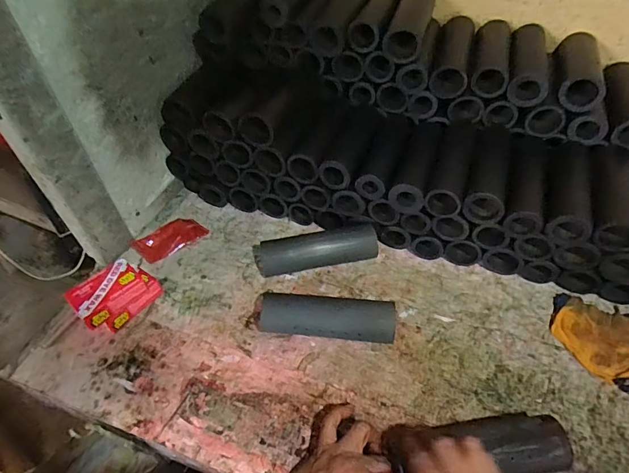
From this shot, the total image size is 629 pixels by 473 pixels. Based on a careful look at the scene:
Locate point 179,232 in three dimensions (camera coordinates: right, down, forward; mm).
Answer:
(-239, -7, 736)

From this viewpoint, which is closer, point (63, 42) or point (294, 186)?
point (63, 42)

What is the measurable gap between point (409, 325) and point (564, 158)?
1.131 ft

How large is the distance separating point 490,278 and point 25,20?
2.244ft

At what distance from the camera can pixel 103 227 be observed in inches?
25.17

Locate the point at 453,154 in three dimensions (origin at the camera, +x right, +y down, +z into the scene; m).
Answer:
(0.215, -0.126, 0.644)

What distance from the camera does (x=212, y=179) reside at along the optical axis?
751 mm

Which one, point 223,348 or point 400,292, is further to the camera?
point 400,292

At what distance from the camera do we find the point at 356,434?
0.446 metres

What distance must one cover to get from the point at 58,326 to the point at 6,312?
0.898 m

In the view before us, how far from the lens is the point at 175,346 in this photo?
1.899ft

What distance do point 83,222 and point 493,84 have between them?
66.3 cm

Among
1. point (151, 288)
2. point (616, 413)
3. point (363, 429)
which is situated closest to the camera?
point (363, 429)

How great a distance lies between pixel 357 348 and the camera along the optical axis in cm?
56.8

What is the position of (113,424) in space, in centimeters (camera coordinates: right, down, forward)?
(-24.6, 23.0, 51.2)

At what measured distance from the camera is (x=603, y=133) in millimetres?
619

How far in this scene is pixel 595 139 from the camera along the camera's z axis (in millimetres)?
625

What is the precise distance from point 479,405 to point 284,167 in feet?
1.412

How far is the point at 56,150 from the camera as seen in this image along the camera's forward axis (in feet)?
1.714

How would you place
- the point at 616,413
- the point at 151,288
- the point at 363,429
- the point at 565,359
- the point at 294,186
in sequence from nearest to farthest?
the point at 363,429, the point at 616,413, the point at 565,359, the point at 151,288, the point at 294,186

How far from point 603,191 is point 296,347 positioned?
0.468 m

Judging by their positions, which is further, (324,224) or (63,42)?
(324,224)

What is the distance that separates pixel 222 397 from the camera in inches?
20.80
